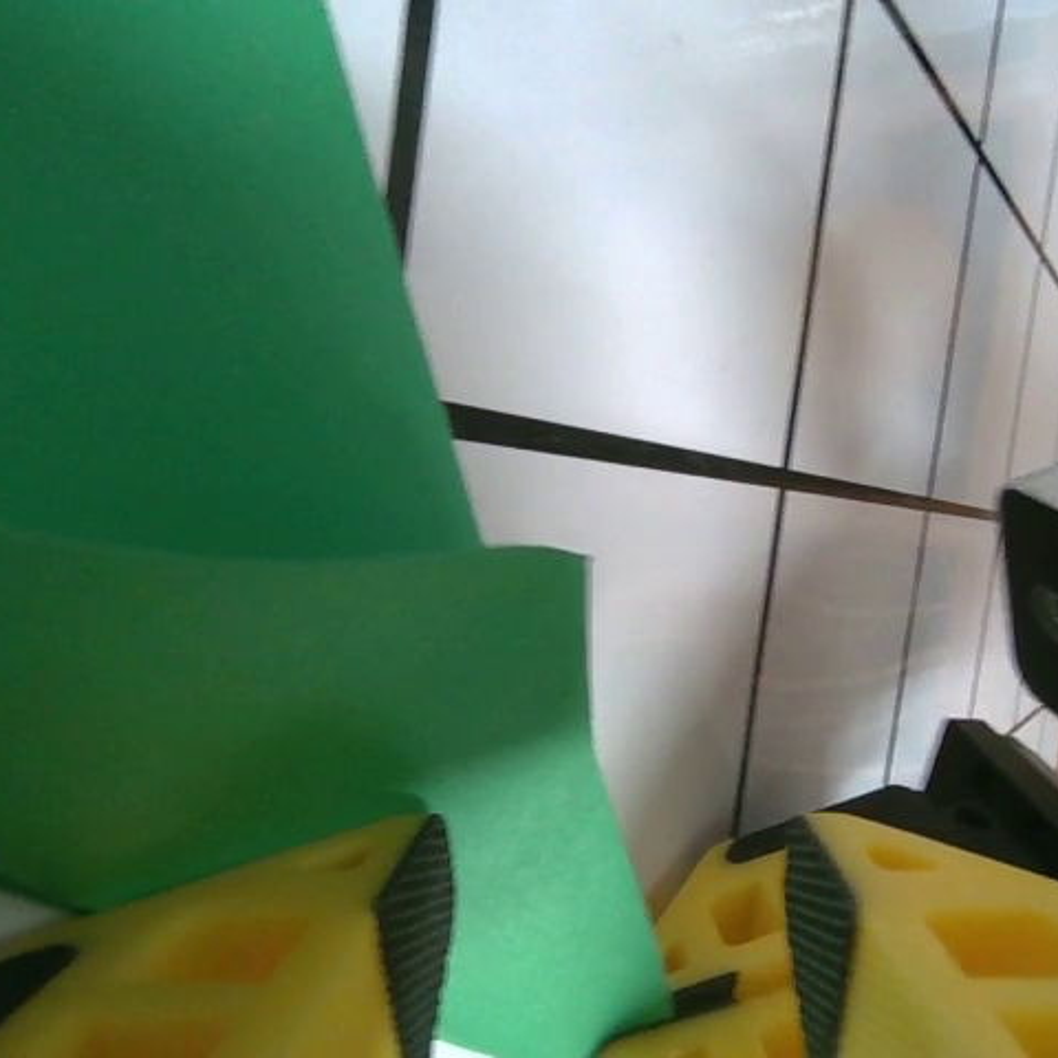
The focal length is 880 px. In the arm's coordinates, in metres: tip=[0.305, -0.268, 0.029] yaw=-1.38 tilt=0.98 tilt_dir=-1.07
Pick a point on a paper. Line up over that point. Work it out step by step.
Paper: pixel (146, 441)
Going straight down, the gripper lands at: (528, 816)
Offset right in the picture ≈ -0.035 m
Offset up in the picture ≈ 0.045 m
Picture right, in the arm's axes = (cos(yaw), sin(yaw)) = (cos(-1.38), sin(-1.38)) = (0.190, -0.982)
Picture up, in the arm's axes = (-sin(yaw), cos(yaw)) = (0.982, 0.190)
Move = offset right · picture right + offset up · picture up = -0.035 · (0.190, -0.982) + 0.045 · (0.982, 0.190) = (0.038, 0.043) m
Goal = tip + move = (0.305, -0.268) + (0.038, 0.043) = (0.343, -0.225) m
Distance to move = √(0.038² + 0.043²) = 0.057 m
Lined up to begin with (within 0.02 m)? 0.057 ≥ 0.02, so no
